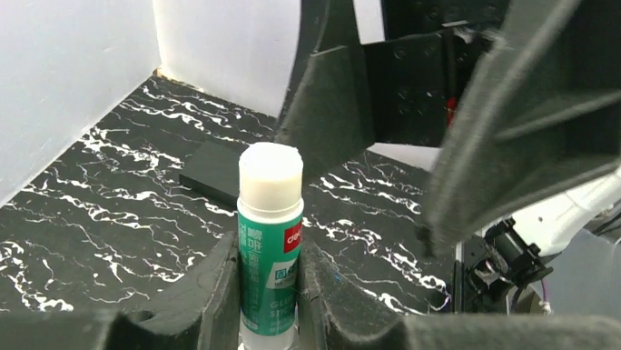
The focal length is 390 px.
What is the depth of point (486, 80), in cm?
10.6
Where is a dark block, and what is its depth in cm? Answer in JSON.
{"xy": [209, 175], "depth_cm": 68.0}
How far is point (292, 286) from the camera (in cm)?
12.6
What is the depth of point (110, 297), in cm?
53.4
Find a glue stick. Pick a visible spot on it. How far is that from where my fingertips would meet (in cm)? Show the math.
Where the fingertips would meet: at (268, 240), depth ≈ 14.9 cm
Glue stick: at (270, 203), depth ≈ 10.6 cm
Ahead = object depth − fingertip depth = 10.6 − 14.9 = -4.3 cm
Right of the fingertips ≈ 0.1 cm
Down from the fingertips ≈ -1.5 cm
Total distance = √(ahead² + right² + down²) = √((-4.3)² + 0.1² + (-1.5)²) = 4.6 cm
